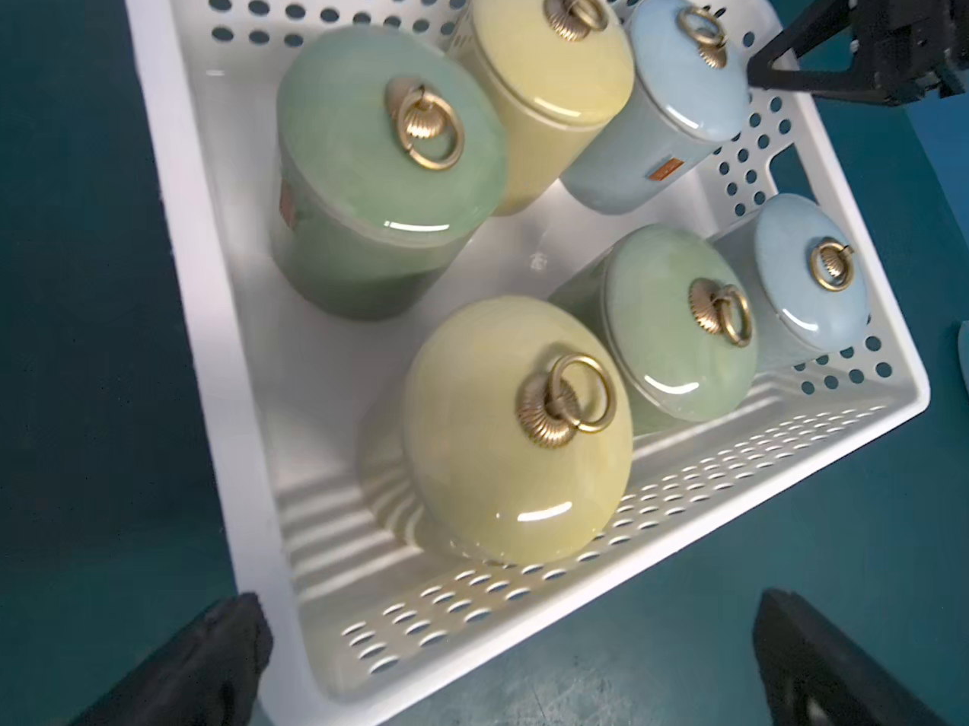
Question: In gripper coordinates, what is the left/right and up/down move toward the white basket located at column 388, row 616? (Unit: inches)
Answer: The in-plane displacement from the gripper axis to the white basket located at column 388, row 616 amounts to 1.8 inches to the left and 3.4 inches down.

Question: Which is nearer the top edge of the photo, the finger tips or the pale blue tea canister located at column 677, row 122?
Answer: The pale blue tea canister located at column 677, row 122 is closer to the top edge than the finger tips.

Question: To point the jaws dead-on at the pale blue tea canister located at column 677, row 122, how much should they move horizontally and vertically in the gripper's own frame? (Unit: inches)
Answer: It's 3.0 inches to the right and 2.0 inches up in the gripper's frame.

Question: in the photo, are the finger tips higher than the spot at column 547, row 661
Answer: Yes.

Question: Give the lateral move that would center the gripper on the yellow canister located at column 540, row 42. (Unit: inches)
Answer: From here, 0.4 inches to the right.

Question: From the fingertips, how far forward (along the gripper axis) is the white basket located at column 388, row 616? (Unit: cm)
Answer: Approximately 5.3 centimetres.

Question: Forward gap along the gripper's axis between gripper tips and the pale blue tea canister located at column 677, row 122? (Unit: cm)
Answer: About 19.1 centimetres, forward only.

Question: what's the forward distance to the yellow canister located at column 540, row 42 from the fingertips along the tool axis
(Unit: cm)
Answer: 16.2 centimetres along the approach axis.

